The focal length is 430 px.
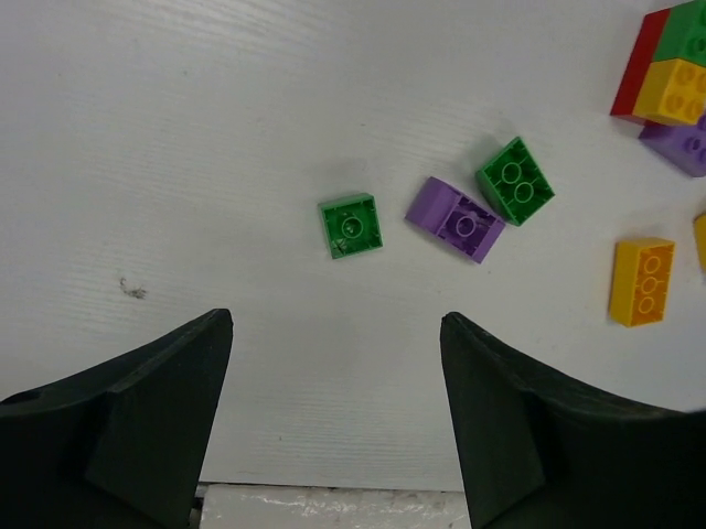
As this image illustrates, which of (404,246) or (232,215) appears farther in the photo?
(404,246)

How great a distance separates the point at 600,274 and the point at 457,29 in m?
0.210

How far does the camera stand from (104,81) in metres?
0.223

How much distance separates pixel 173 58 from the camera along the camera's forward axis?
8.94 inches

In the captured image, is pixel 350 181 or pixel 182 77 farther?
pixel 350 181

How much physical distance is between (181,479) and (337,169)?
0.196 m

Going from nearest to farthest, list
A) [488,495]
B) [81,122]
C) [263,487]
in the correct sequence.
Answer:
[488,495] → [81,122] → [263,487]

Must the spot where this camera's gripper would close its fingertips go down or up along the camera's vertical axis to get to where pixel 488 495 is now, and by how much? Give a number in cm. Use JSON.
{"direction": "down", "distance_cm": 3.4}

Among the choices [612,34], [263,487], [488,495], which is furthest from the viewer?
[263,487]

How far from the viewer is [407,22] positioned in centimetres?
24.7

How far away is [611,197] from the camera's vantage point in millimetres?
311

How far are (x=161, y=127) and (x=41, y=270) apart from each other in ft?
0.354

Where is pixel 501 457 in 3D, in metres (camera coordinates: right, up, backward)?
(0.031, -0.038, -0.088)

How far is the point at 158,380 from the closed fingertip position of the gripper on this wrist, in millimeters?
66

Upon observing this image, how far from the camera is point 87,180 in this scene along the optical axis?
236 millimetres

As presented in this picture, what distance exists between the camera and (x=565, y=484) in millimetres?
63

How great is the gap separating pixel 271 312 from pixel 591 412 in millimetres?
234

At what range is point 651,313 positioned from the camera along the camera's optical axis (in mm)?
326

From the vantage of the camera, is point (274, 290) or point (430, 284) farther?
point (430, 284)

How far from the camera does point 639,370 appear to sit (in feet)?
1.211

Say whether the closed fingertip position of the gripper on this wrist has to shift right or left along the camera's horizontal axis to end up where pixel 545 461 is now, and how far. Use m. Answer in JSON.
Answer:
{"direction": "right", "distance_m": 0.037}

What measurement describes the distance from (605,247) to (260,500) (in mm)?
324

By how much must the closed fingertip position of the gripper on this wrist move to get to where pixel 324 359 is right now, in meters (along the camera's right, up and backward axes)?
(-0.011, -0.044, -0.151)

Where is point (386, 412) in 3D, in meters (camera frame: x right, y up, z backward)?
(0.029, -0.107, -0.325)

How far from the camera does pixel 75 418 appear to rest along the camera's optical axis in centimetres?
6.7

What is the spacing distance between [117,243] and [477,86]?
0.775 ft

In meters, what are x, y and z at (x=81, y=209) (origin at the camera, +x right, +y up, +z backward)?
(-0.150, 0.034, -0.239)
